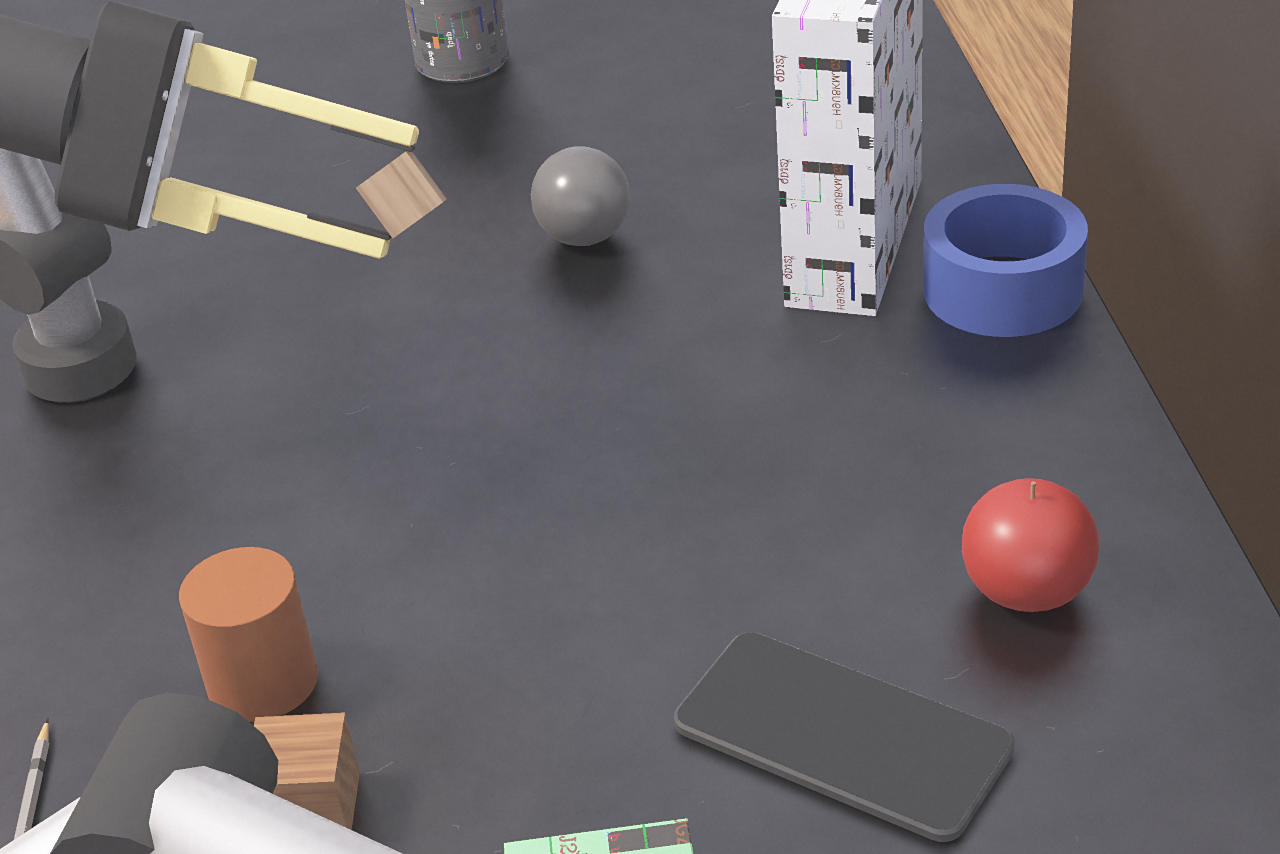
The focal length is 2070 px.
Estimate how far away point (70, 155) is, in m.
1.030
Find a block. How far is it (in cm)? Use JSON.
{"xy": [401, 193], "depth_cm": 105.0}
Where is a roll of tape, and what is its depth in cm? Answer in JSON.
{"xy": [998, 284], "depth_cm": 126.6}
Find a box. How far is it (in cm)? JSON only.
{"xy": [846, 145], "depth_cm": 124.3}
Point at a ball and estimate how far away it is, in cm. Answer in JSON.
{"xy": [580, 196], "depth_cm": 136.0}
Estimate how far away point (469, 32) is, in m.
1.568
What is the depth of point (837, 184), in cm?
126.2
